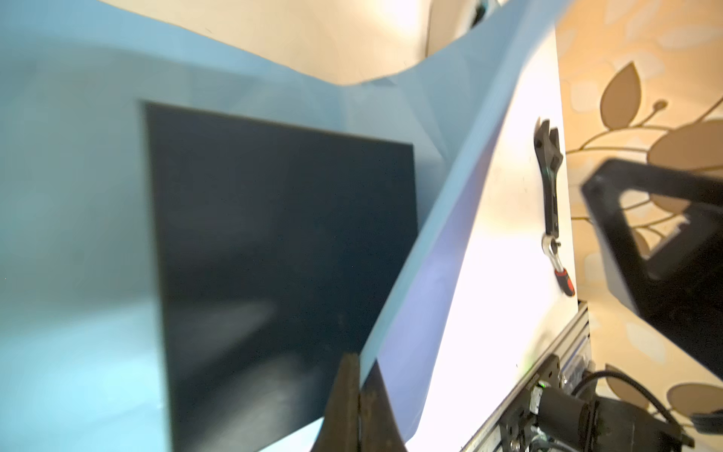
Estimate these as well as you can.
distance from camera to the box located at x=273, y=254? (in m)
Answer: Somewhere near 0.109 m.
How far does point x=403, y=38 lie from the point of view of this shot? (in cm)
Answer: Its depth is about 25.9 cm.
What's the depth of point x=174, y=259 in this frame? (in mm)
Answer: That's 90 mm.
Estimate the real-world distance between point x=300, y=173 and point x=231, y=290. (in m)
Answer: I get 0.055 m.
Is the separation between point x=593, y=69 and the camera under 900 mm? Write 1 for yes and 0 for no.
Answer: 1
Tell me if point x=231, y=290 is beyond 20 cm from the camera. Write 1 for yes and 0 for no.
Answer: 0
